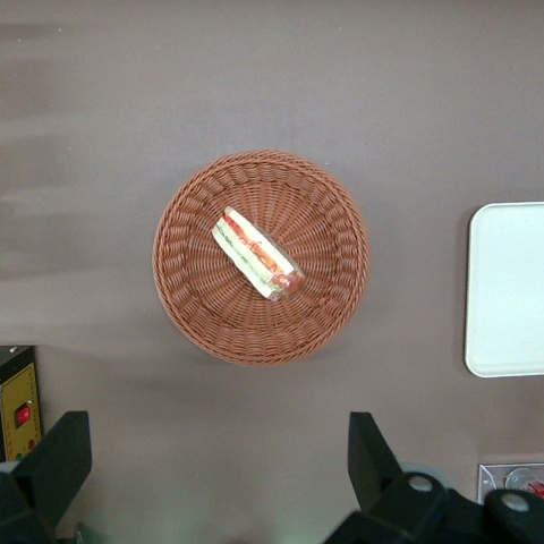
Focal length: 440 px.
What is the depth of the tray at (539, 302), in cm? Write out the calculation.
Actual size ≈ 25.5 cm
Endpoints: (539, 202), (539, 374)
Apparent size = 374 − 202 = 172 px
Distance from the camera = focal length × actual size ÷ apparent size = 440 × 25.5 ÷ 172 = 65.2 cm
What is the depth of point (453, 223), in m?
0.619
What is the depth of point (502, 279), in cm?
63.0
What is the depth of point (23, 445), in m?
0.638
